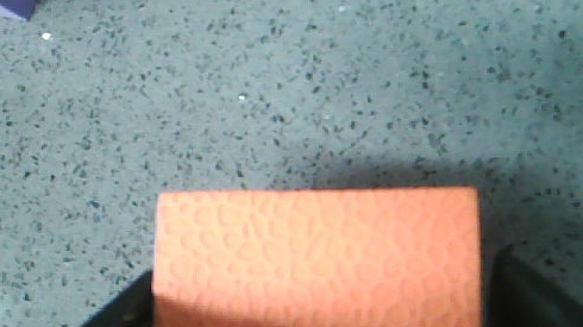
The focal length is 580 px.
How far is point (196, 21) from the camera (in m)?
0.200
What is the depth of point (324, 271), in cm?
9.1
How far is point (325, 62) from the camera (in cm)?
18.6
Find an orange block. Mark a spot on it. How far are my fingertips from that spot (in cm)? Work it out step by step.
Where the fingertips would meet: pixel (333, 306), depth ≈ 11.7 cm
Orange block: pixel (318, 314), depth ≈ 9.0 cm
Ahead = object depth − fingertip depth = 9.0 − 11.7 = -2.7 cm
Right of the fingertips ≈ -0.3 cm
Down from the fingertips ≈ -0.6 cm
Total distance = √(ahead² + right² + down²) = √((-2.7)² + (-0.3)² + (-0.6)²) = 2.8 cm
